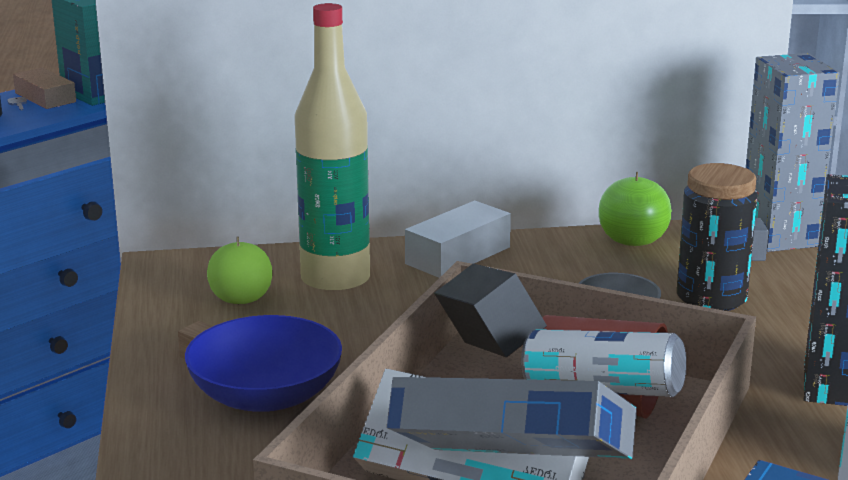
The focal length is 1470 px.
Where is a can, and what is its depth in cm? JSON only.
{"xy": [607, 360], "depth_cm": 123.6}
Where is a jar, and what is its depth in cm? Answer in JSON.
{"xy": [717, 236], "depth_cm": 148.4}
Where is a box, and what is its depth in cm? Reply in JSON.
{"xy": [791, 145], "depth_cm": 161.3}
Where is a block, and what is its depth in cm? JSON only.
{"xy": [457, 237], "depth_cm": 160.1}
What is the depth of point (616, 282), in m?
1.553
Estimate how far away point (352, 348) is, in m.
1.454
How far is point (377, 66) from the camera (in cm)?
170.9
